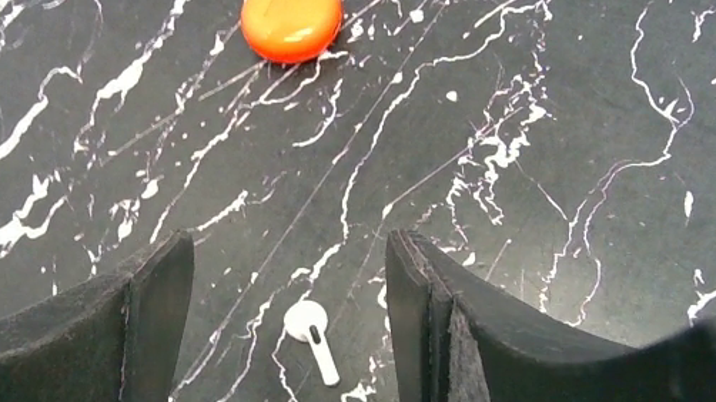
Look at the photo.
Query: Is the orange-red disc less than 200 millimeters from the gripper's fingertips? (Y/N)
Result: Y.
